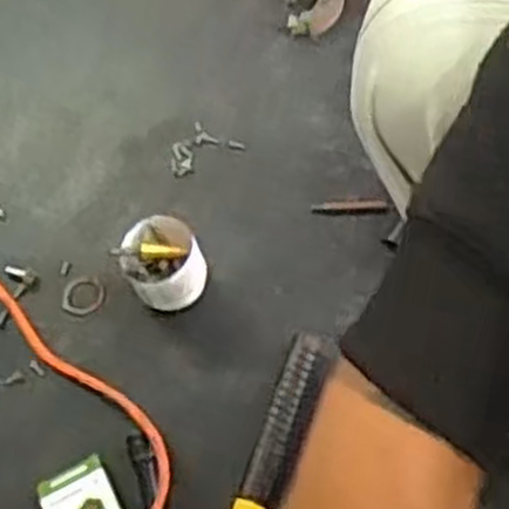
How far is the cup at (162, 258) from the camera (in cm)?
83.3
